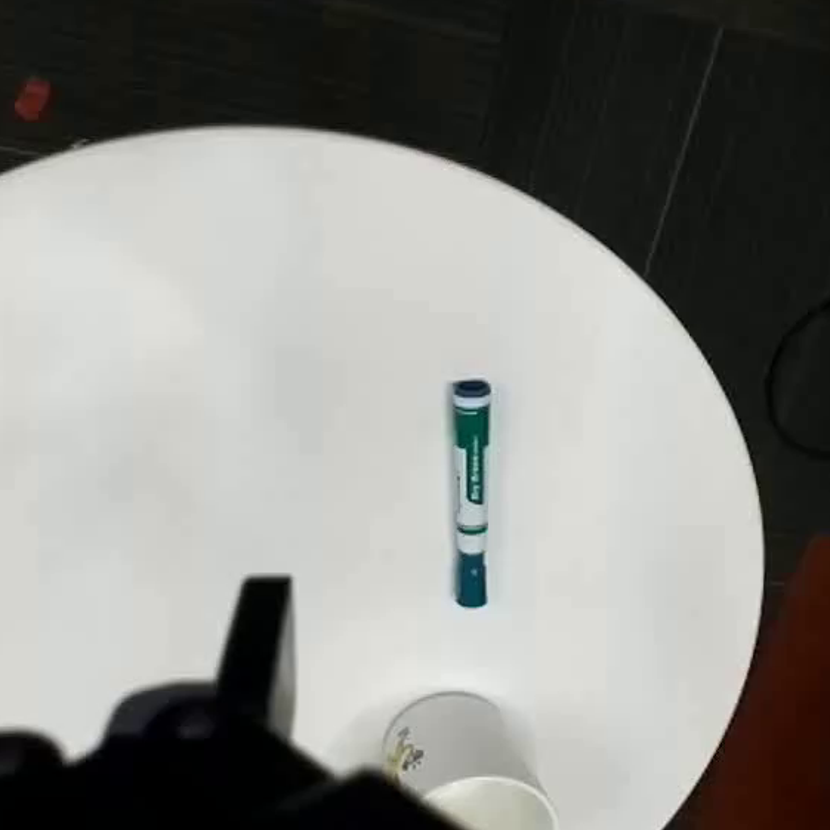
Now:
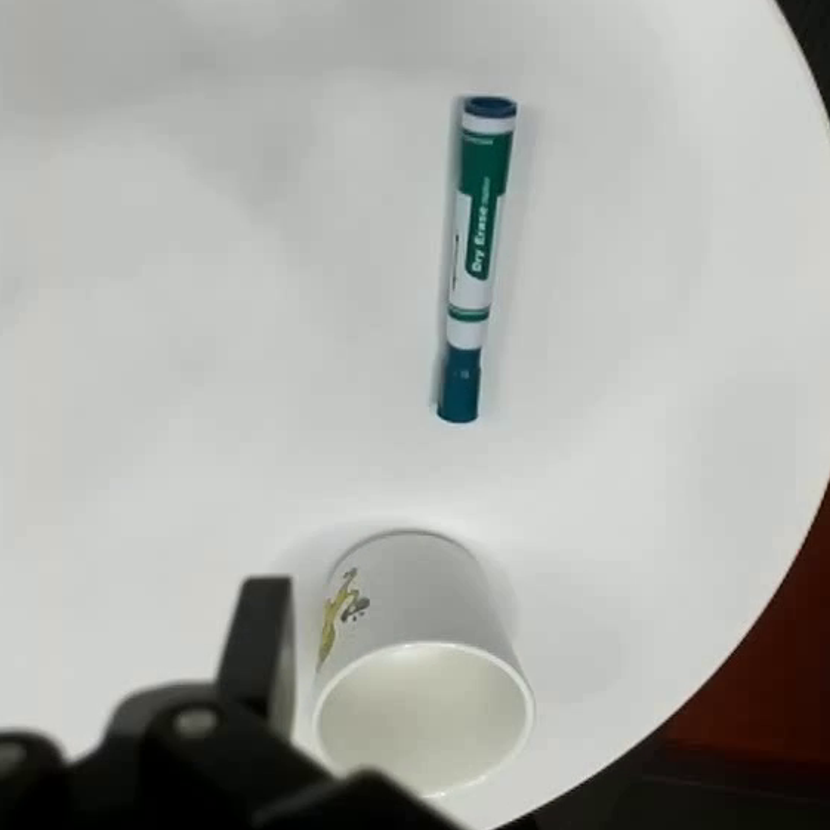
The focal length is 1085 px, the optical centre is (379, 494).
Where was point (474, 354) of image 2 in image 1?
[479, 556]
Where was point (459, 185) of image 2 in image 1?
[455, 443]
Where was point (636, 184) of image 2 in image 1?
[581, 424]
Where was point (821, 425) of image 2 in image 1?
[746, 575]
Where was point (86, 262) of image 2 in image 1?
[192, 523]
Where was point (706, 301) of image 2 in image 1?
[644, 497]
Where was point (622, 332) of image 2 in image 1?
[585, 526]
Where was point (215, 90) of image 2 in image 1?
[280, 399]
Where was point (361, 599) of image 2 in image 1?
[416, 751]
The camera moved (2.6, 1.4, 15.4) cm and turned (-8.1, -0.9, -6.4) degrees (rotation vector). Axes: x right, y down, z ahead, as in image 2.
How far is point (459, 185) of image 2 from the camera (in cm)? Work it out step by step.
In image 1: (455, 443)
Lens distortion: small
With the camera's turn undone = (455, 443) rotated by (8.1, 0.9, 6.4) degrees = (487, 297)
Disparity in y = 297 - 185 = 112 px
Pixels from centre = 297 - 494 = -197 px
Depth = (focal length * move down - pixels from centre * move ahead) / disparity = (1085 * 1.4 - (-197) * 15.4) / 112 = (1519 - (-3033.8)) / 112 = 4552.8 / 112 = 40.6 cm
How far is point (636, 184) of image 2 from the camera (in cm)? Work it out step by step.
In image 1: (581, 424)
Lens distortion: small
With the camera's turn undone = (581, 424) rotated by (8.1, 0.9, 6.4) degrees = (618, 292)
Disparity in y = 292 - 184 = 108 px
Pixels from centre = 292 - 494 = -202 px
Depth = (focal length * move down - pixels from centre * move ahead) / disparity = (1085 * 1.4 - (-202) * 15.4) / 108 = (1519 - (-3110.8)) / 108 = 4629.8 / 108 = 42.9 cm
